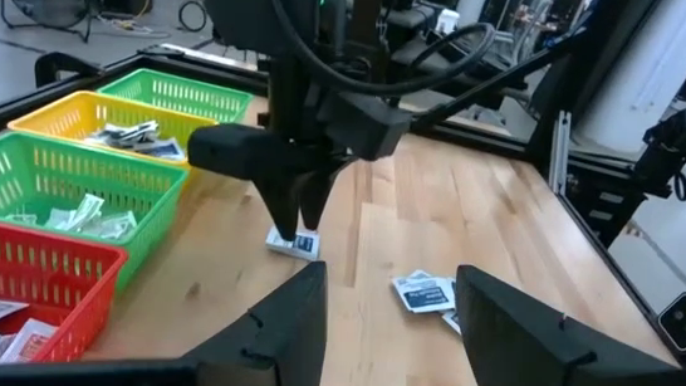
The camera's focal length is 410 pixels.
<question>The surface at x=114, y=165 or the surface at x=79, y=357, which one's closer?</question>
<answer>That's the surface at x=79, y=357.</answer>
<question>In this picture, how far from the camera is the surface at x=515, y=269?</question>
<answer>461mm or so.</answer>
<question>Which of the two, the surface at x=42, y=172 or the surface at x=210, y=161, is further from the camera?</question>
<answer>The surface at x=42, y=172, by depth.</answer>
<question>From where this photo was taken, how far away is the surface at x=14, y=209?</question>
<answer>I'd estimate 355mm.</answer>
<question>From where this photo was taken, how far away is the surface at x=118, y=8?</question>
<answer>The camera is 3311mm from the surface at x=118, y=8.</answer>
